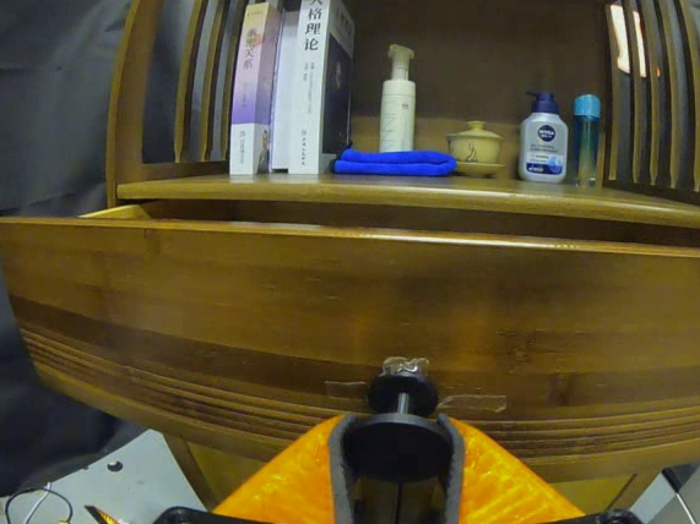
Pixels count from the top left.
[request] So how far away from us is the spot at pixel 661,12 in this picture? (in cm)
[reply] Maybe 26.6 centimetres.
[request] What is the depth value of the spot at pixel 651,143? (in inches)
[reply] Maybe 14.1 inches.
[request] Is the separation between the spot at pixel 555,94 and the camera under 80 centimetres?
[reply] yes
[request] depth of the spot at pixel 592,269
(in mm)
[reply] The spot at pixel 592,269 sits about 124 millimetres away.
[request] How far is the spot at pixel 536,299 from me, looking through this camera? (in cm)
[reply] Somewhere near 13.1 centimetres.
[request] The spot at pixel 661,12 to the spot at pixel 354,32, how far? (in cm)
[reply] About 45.0 centimetres apart.
